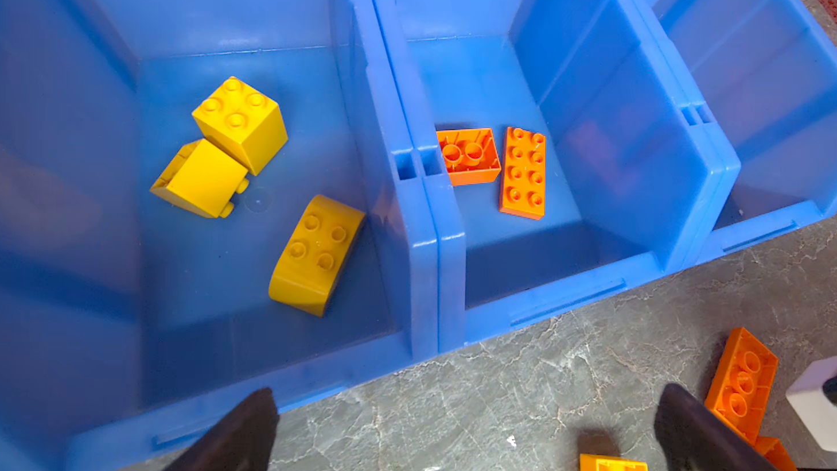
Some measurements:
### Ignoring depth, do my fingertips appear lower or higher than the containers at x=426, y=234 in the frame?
lower

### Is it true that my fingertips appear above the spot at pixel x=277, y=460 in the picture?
yes

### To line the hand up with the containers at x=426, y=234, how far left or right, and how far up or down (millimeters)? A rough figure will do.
13 left / 8 up

